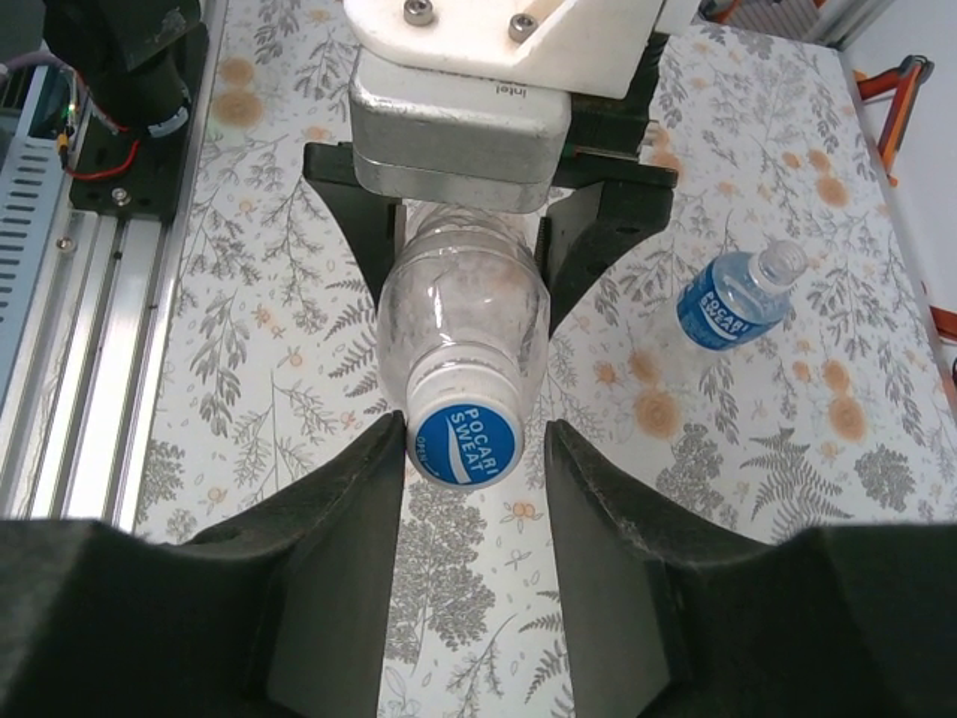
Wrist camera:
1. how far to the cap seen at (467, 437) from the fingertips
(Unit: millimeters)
Approximately 6 millimeters.
